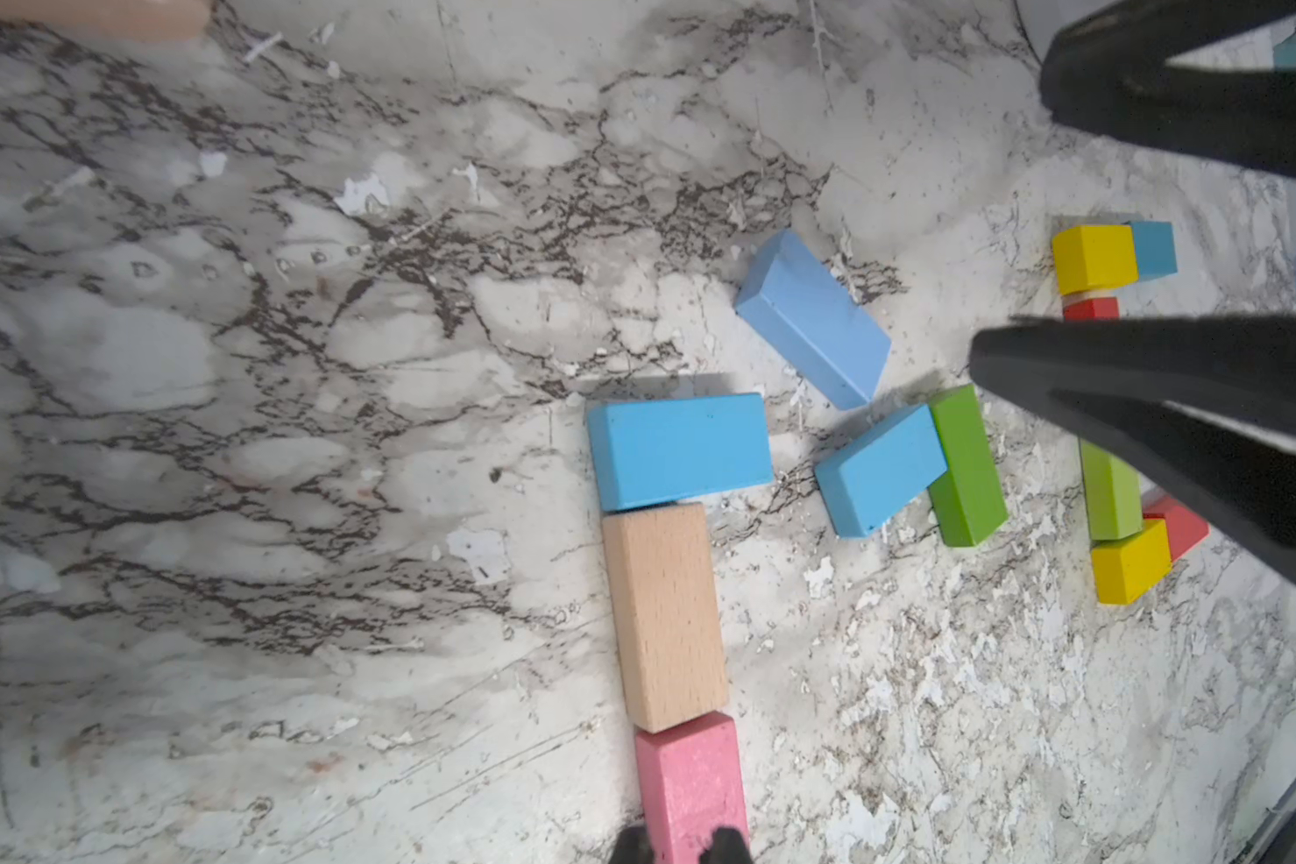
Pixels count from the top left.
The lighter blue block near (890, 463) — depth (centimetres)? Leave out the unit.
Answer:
22.7
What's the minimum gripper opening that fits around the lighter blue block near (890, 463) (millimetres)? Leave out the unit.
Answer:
32
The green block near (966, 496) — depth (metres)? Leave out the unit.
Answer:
0.249
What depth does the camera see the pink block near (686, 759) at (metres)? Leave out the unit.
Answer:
0.176
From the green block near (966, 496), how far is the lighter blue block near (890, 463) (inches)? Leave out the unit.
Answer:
1.9
